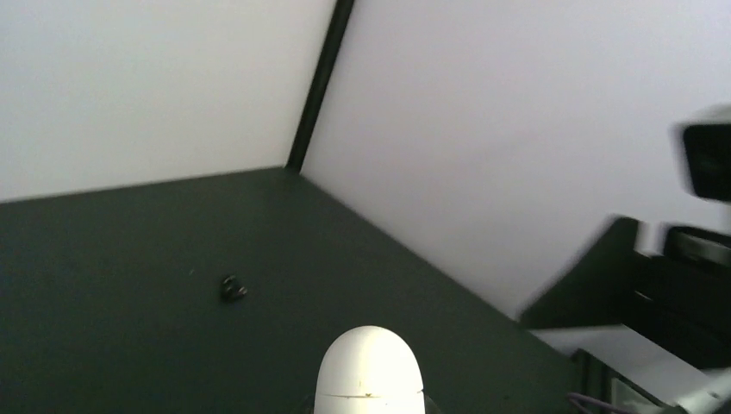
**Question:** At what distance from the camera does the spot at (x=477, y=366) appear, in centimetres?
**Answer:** About 53.8 centimetres.

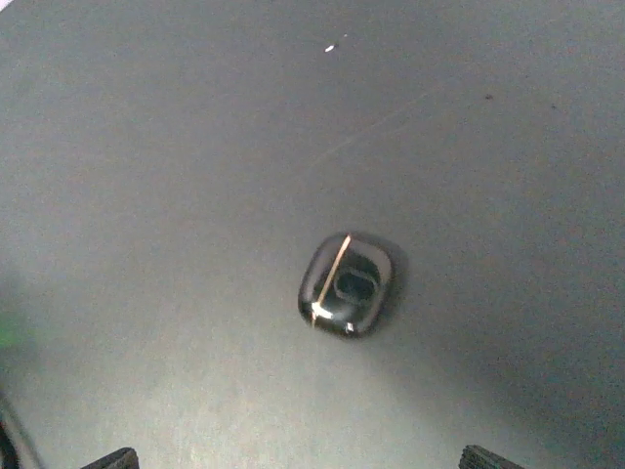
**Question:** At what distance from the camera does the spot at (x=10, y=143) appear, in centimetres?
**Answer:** About 31.4 centimetres.

